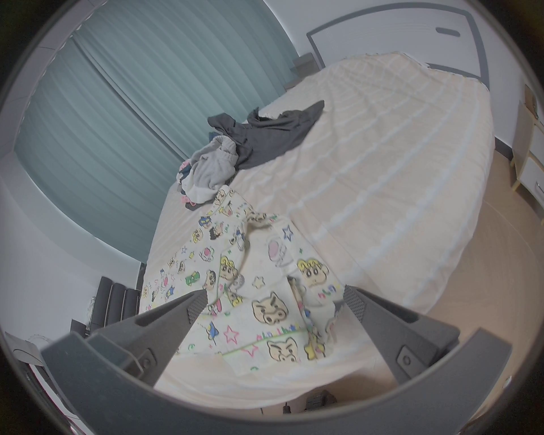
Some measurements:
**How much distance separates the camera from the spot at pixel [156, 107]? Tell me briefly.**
929 mm from the camera.

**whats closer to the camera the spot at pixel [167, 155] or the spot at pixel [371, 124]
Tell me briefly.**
The spot at pixel [371, 124], it seems.

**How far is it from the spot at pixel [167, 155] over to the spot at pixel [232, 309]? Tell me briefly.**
Estimated: 1641 mm.

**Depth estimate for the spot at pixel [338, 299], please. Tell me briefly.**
Roughly 158 mm.

